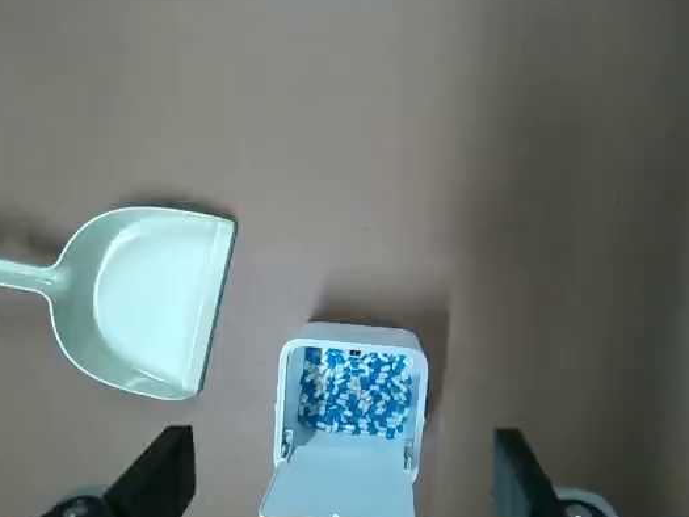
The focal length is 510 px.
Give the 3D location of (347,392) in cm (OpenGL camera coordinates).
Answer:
(0.3, -16.5, -62.2)

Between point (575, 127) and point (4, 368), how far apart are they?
768 mm

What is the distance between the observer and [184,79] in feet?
2.038

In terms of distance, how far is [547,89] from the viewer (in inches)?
23.12

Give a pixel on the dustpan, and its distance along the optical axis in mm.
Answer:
[142,302], 643 mm

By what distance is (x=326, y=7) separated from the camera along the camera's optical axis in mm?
602

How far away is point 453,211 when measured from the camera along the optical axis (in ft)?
1.987

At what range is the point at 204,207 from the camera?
631 millimetres

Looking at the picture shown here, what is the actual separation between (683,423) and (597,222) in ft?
0.901

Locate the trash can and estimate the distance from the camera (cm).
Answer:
[345,427], 62.5 cm

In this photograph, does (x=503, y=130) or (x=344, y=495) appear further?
(x=503, y=130)

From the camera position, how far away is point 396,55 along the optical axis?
23.58 inches

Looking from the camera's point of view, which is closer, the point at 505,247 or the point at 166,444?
the point at 166,444

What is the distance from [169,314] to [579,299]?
502 millimetres

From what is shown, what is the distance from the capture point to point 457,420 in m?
0.623

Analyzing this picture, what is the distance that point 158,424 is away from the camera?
25.76 inches

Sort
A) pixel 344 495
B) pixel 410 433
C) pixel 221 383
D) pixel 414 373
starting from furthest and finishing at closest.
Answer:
pixel 221 383 > pixel 414 373 > pixel 410 433 > pixel 344 495

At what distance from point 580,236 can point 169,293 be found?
1.655 ft

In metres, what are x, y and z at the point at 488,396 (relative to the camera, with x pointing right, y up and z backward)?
(0.179, -0.172, -0.618)
